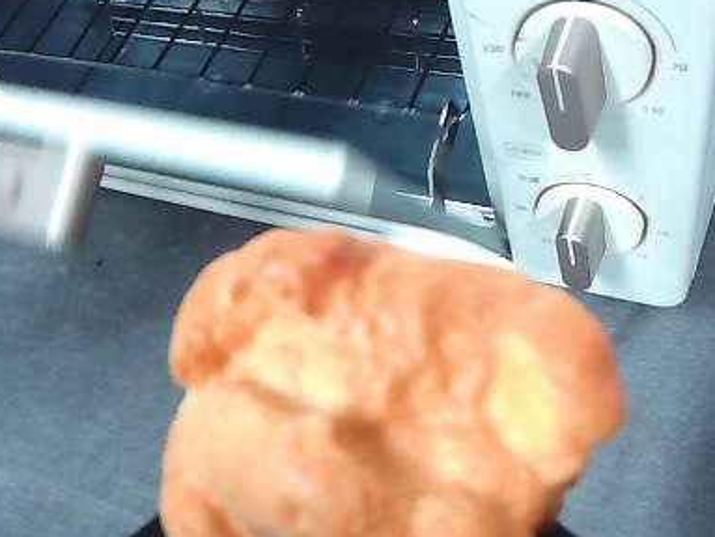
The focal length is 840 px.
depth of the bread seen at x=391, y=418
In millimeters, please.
92mm
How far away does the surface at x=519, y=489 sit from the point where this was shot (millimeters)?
92mm
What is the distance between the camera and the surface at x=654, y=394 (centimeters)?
32.7cm
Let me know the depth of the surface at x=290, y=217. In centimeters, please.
39.7cm
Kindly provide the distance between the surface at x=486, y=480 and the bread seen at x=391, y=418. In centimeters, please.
1.2cm
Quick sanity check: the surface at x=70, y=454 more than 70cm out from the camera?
no
